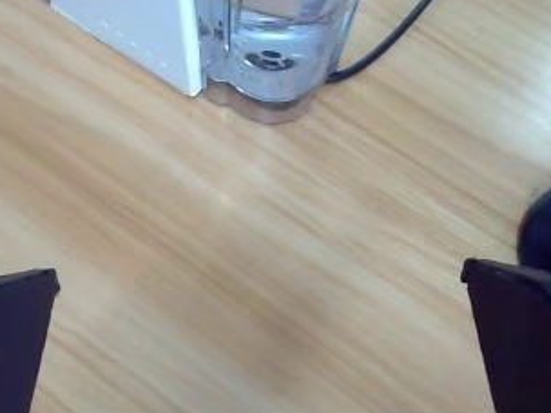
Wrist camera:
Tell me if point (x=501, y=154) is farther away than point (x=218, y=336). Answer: yep
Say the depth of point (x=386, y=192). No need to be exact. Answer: approx. 364 mm
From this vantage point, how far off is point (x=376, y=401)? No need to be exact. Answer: approx. 308 mm
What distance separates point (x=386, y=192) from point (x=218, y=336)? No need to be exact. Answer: approx. 146 mm
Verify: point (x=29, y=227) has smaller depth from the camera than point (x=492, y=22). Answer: yep
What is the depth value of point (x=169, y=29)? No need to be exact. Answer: approx. 330 mm
